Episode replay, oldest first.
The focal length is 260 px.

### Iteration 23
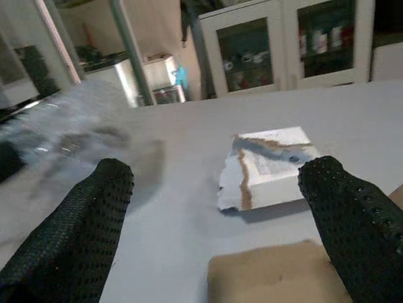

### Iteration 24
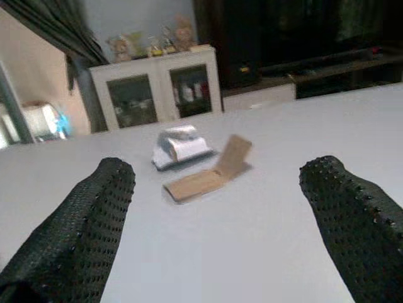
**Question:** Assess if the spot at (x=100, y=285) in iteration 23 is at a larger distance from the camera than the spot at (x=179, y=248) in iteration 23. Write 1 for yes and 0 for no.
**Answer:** 0

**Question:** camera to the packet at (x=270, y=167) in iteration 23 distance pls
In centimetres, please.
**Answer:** 21.8 centimetres.

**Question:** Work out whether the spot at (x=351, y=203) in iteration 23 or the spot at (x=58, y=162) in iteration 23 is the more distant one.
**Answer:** The spot at (x=58, y=162) in iteration 23.

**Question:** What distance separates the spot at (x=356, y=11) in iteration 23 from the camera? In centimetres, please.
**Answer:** 92.8 centimetres.

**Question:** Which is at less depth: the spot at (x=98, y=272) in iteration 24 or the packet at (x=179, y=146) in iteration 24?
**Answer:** The spot at (x=98, y=272) in iteration 24.

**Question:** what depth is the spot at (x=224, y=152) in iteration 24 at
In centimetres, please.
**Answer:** 40.6 centimetres.

